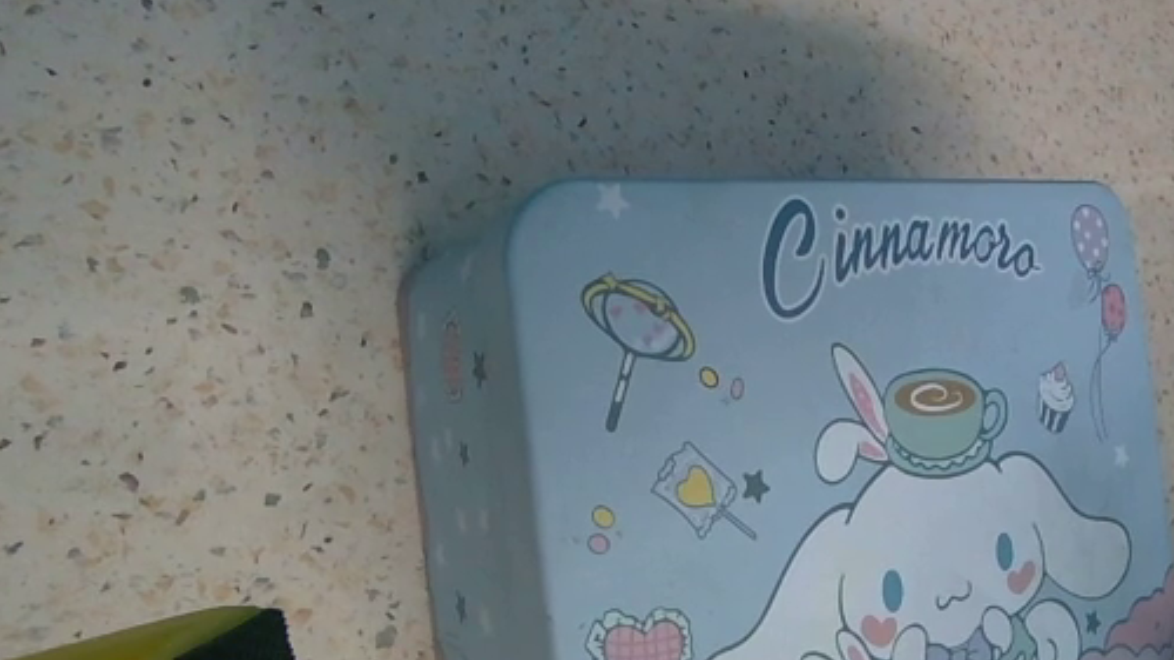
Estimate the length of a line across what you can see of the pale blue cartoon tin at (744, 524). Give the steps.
Physical size ≈ 18.2 cm
Edge pixels: (426, 560), (1161, 479)
Apparent size = √((1161 - 426)² + (560 - 479)²) = 739 px
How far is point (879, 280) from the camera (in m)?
0.187
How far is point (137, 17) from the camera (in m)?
0.183
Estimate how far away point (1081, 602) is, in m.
0.215
